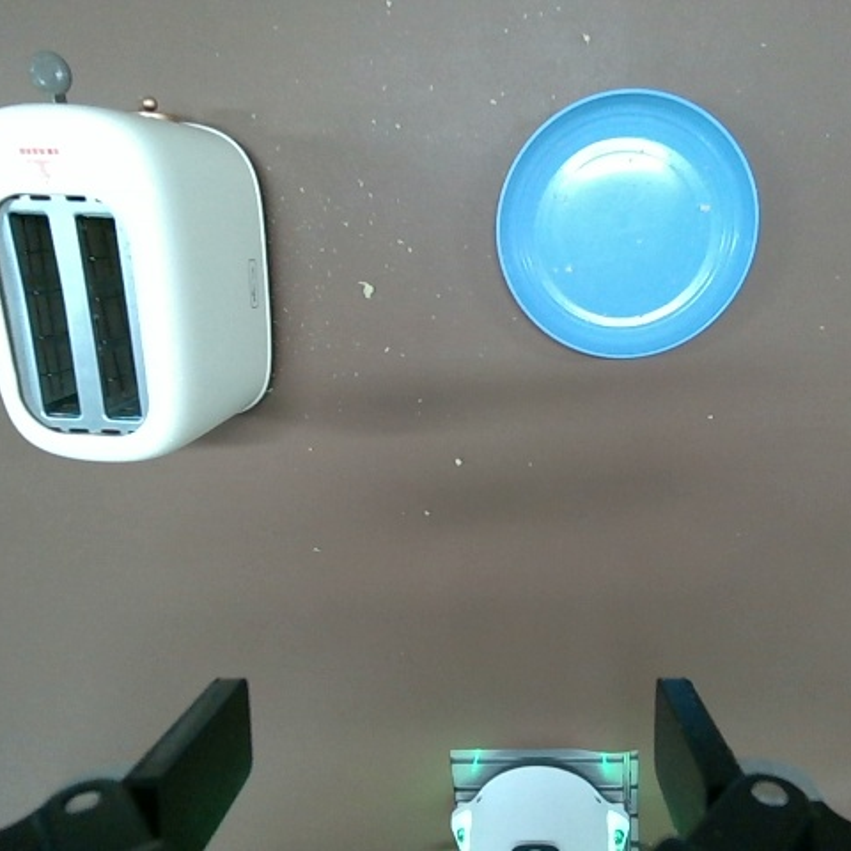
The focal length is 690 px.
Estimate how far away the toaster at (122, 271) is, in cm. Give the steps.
Physical span ≈ 21.3 cm
Edge pixels: (95, 107), (153, 457)
Apparent span = √((153 - 95)² + (457 - 107)²) = 355 px
Distance from the camera = focal length · physical span / apparent span = 690 · 21.3 / 355 = 41.4 cm
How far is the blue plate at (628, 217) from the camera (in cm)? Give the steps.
Physical span ≈ 19.7 cm
Edge pixels: (627, 91), (627, 357)
Apparent span = 357 - 91 = 266 px
Distance from the camera = focal length · physical span / apparent span = 690 · 19.7 / 266 = 51.1 cm
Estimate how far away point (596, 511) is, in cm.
62.1
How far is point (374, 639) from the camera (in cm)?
67.7
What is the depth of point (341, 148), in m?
0.538
